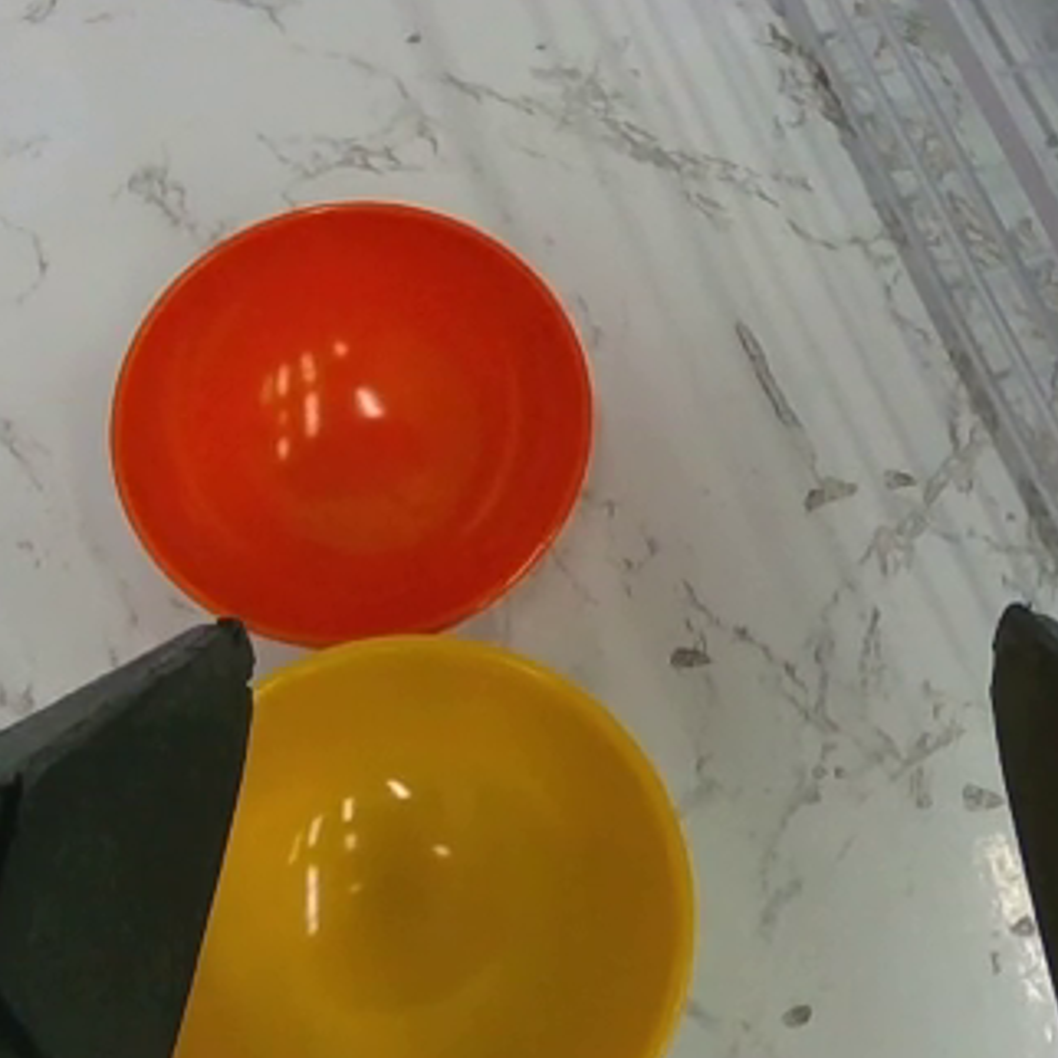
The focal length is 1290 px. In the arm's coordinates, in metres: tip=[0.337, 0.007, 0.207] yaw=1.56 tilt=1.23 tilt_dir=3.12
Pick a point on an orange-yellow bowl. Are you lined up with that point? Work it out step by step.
Orange-yellow bowl: pixel (451, 934)
Spot straight below the gripper: (612, 790)
Offset right in the image ~ -0.036 m
Offset up in the image ~ -0.027 m
Image right, in the arm's axes = (cos(yaw), sin(yaw)) = (cos(1.56), sin(1.56)) = (0.011, 1.000)
Image up, in the arm's axes = (-sin(yaw), cos(yaw)) = (-1.000, 0.011)
Move = offset right * image right + offset up * image up = -0.036 * (0.011, 1.000) + (-0.027) * (-1.000, 0.011) = (0.027, -0.036) m
Goal = tip + move = (0.337, 0.007) + (0.027, -0.036) = (0.364, -0.029) m
Length of the move = sqrt(0.027**2 + (-0.036)**2) = 0.045 m
Lined up (within 0.02 m)? 0.045 >= 0.02, so no
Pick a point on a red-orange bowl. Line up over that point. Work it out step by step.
Red-orange bowl: pixel (356, 399)
Spot straight below the gripper: (612, 790)
Offset right in the image ~ -0.066 m
Offset up in the image ~ 0.104 m
Image right, in the arm's axes = (cos(yaw), sin(yaw)) = (cos(1.56), sin(1.56)) = (0.011, 1.000)
Image up, in the arm's axes = (-sin(yaw), cos(yaw)) = (-1.000, 0.011)
Move = offset right * image right + offset up * image up = -0.066 * (0.011, 1.000) + 0.104 * (-1.000, 0.011) = (-0.105, -0.065) m
Goal = tip + move = (0.337, 0.007) + (-0.105, -0.065) = (0.232, -0.058) m
Length of the move = sqrt((-0.105)**2 + (-0.065)**2) = 0.123 m
Lined up before the move (within 0.02 m)? 0.123 >= 0.02, so no
